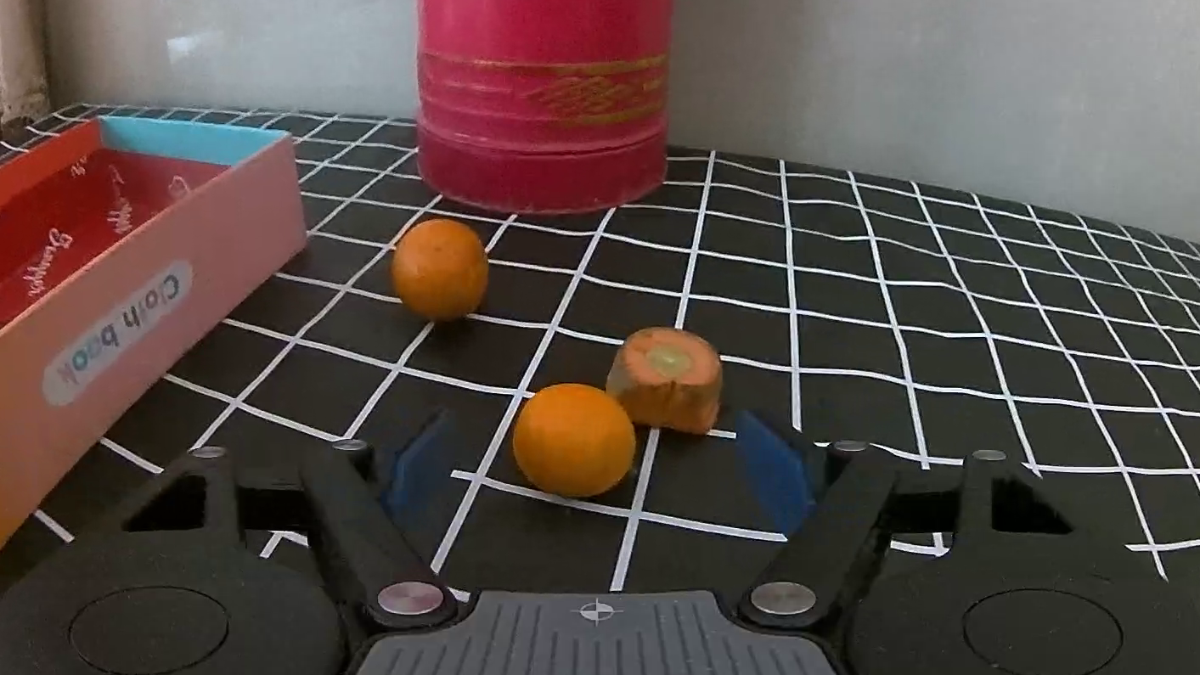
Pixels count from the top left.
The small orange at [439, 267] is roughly 36 millimetres across.
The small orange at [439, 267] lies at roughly 221 millimetres from the camera.
